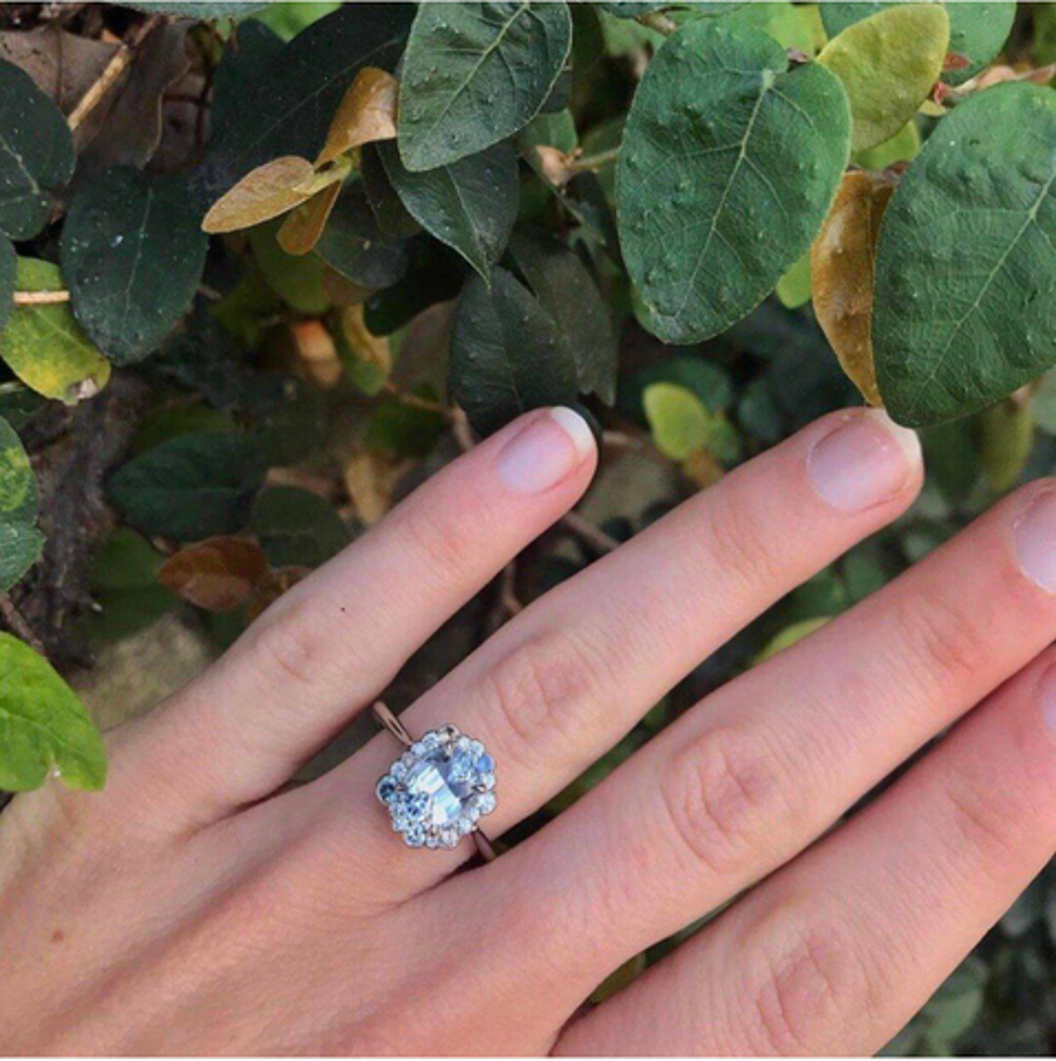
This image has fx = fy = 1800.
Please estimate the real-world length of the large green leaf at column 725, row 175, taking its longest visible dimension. Approx. 3.2 centimetres.
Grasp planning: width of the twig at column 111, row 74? Approx. 0.2 centimetres.
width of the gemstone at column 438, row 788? Approx. 1.2 centimetres.
